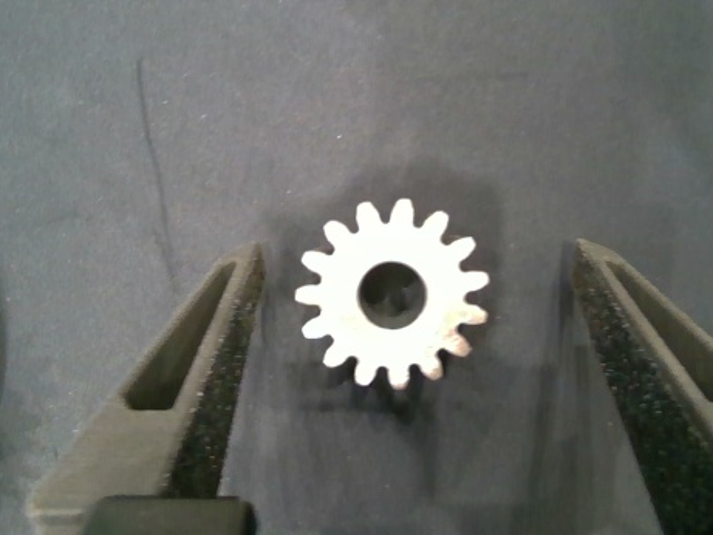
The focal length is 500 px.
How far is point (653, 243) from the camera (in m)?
0.129
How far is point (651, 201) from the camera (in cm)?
12.8
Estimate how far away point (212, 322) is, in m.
0.095
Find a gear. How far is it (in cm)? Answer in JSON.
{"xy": [392, 288], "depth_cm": 13.0}
